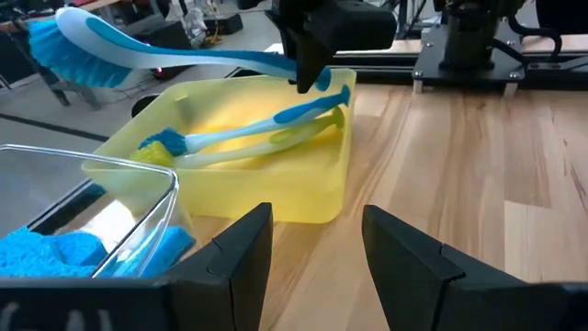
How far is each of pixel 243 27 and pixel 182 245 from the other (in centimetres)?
477.9

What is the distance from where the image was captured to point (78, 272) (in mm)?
199

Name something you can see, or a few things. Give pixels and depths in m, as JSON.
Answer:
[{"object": "blue dish brush", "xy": [157, 53], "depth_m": 0.236}, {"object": "translucent yellow bin", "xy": [304, 198], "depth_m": 0.251}]

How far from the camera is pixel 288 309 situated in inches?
8.36

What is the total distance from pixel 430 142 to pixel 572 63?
20.3 cm

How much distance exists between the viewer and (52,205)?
33.8 centimetres

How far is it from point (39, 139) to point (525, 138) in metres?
3.522

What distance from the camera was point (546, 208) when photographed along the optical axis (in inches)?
9.26

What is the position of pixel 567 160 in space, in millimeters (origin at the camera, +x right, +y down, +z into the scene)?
(248, -7, 268)

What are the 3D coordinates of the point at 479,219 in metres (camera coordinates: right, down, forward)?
(0.149, 0.042, 0.239)

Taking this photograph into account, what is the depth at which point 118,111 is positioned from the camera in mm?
2835

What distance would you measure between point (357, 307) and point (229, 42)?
13.729ft

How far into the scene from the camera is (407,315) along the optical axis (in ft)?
0.240

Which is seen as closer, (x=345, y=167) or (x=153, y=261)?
(x=153, y=261)

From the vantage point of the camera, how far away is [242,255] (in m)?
0.067

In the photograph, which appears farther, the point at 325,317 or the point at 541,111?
the point at 541,111

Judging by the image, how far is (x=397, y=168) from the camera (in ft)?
0.993

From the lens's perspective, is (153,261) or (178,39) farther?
(178,39)
